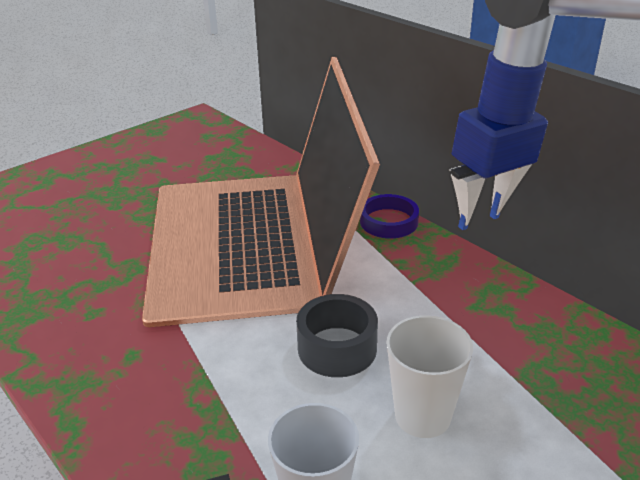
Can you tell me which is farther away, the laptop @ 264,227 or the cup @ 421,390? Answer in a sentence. It's the laptop.
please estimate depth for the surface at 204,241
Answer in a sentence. I'd estimate 104.9 cm.
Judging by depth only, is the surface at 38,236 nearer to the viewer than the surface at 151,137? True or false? True
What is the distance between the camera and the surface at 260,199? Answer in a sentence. I'd estimate 114.4 cm.
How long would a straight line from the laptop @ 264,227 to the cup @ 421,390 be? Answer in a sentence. The distance is about 45.4 cm.
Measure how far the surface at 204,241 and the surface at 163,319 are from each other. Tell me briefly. Roughly 17.8 cm in a straight line.
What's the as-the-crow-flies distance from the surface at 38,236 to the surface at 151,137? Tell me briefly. Best guess: 36.0 cm.
